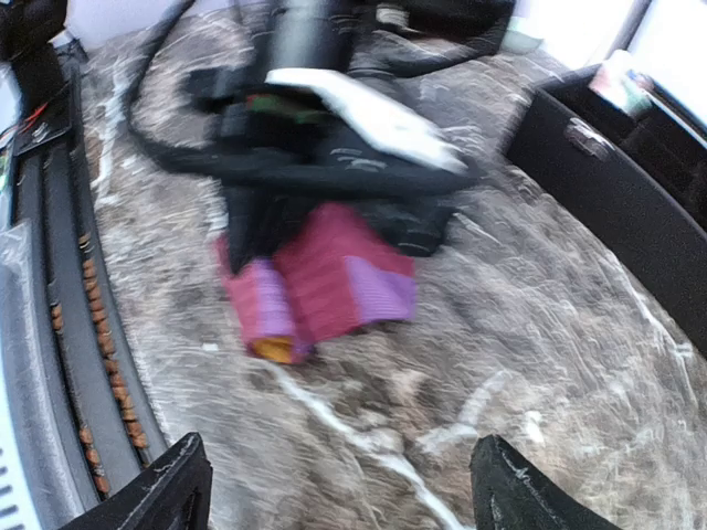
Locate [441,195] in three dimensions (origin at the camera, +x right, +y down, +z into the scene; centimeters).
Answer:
(2.8, -2.0, 10.5)

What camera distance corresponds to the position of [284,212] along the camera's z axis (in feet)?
0.62

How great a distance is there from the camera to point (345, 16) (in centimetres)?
15.1

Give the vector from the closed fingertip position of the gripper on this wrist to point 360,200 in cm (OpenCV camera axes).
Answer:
(0.5, -7.1, 1.8)

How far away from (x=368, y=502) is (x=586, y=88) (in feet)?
1.48

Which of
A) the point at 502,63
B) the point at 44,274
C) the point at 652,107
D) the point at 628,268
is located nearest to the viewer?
the point at 44,274

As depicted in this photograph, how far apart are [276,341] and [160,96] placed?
0.30m

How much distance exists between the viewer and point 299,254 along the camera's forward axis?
0.21 metres

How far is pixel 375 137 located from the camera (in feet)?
0.37

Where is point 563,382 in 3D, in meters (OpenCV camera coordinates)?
(0.136, 0.072, 0.199)

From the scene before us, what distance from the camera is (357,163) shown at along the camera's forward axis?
117mm

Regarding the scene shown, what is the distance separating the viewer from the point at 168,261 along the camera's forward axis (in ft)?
0.71

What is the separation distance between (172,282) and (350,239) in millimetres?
109

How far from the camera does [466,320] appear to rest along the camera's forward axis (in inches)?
8.57

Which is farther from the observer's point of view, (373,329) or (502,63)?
(502,63)

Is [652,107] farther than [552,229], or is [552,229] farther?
[652,107]

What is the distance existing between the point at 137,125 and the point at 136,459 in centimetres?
27.9

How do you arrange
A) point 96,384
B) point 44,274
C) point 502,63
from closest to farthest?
point 96,384, point 44,274, point 502,63

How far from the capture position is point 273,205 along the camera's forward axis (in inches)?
7.18

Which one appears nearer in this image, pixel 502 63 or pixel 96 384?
pixel 96 384

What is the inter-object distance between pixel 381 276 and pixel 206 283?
0.10m

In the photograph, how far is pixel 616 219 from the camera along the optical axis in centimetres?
24.9

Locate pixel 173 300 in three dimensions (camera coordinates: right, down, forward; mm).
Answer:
(-98, 20, 203)

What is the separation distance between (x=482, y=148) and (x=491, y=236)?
11.0 centimetres

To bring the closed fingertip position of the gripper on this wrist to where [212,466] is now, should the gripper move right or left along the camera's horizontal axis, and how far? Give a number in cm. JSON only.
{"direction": "left", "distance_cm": 3.4}

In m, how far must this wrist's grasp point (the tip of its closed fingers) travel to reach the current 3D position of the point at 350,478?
0.08

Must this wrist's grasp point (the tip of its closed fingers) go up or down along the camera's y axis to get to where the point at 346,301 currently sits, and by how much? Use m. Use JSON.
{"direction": "up", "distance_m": 0.033}
